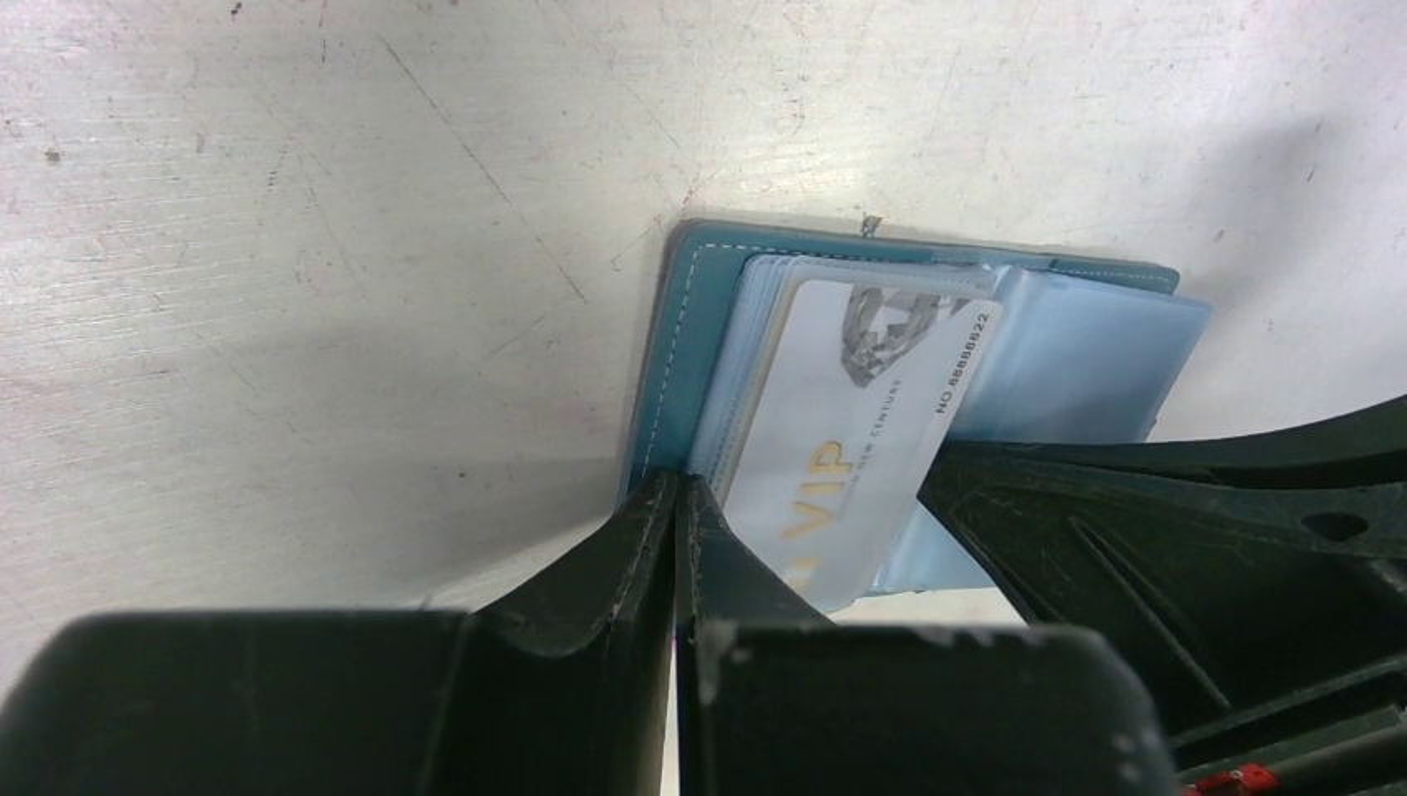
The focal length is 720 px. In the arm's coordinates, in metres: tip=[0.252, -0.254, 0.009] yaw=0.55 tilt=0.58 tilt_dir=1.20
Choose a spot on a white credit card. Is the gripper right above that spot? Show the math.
White credit card: at (876, 357)
Going straight down, the gripper lands at: (664, 474)
Error right in the image ≈ 0.042 m
Error up in the image ≈ 0.025 m
Image right, in the arm's axes = (cos(yaw), sin(yaw)) = (cos(0.55), sin(0.55)) = (0.853, 0.523)
Image up, in the arm's axes = (-sin(yaw), cos(yaw)) = (-0.523, 0.853)
Move = error right × image right + error up × image up = 0.042 × (0.853, 0.523) + 0.025 × (-0.523, 0.853) = (0.023, 0.043) m
Target = tip + move = (0.252, -0.254) + (0.023, 0.043) = (0.275, -0.211) m
Distance to move = √(0.023² + 0.043²) = 0.049 m
Lined up (within 0.02 m)? 0.049 ≥ 0.02, so no
